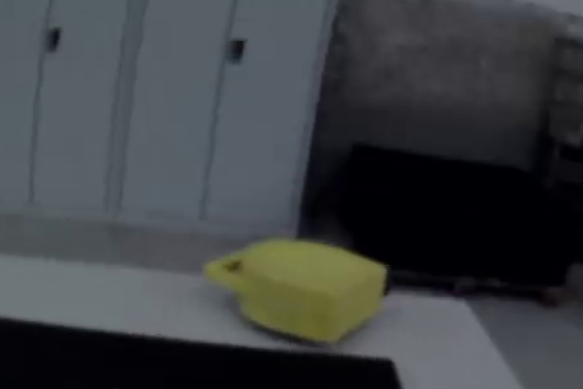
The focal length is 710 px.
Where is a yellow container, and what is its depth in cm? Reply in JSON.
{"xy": [303, 289], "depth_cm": 92.8}
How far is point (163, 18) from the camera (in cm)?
301.4
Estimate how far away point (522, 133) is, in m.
3.956
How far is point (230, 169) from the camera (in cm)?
340.3
